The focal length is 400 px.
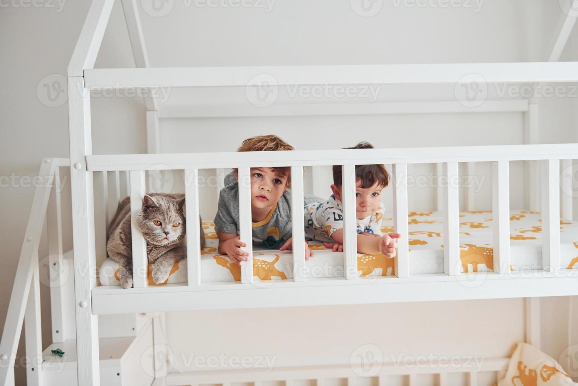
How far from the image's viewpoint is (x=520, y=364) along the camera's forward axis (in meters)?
1.63

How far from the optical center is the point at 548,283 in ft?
3.08

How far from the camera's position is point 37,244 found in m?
1.09

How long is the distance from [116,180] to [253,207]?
464 mm

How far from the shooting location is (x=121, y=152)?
1.70 m

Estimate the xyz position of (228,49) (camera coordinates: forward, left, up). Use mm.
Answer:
(1709, 261, 614)

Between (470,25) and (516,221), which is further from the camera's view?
(470,25)

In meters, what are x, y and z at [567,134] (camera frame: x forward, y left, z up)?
(1.77, -1.24, 0.26)

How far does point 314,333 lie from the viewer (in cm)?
168

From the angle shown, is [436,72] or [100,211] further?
[100,211]

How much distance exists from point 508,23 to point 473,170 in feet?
2.24

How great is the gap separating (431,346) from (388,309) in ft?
0.82

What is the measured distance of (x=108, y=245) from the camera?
947mm

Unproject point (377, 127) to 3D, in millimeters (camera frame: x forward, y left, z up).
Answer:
(1734, -385, 287)

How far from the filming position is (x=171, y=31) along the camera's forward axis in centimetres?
169

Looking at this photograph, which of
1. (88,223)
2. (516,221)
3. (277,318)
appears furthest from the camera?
(277,318)

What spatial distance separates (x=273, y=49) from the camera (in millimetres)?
1721

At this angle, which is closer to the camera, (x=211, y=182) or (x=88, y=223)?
(x=88, y=223)

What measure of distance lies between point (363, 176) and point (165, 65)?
1.12m

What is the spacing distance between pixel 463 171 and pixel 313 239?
898 mm

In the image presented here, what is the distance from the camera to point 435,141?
1.75 metres

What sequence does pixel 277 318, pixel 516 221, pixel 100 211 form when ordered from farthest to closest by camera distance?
pixel 277 318
pixel 516 221
pixel 100 211

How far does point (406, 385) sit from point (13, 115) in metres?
1.98
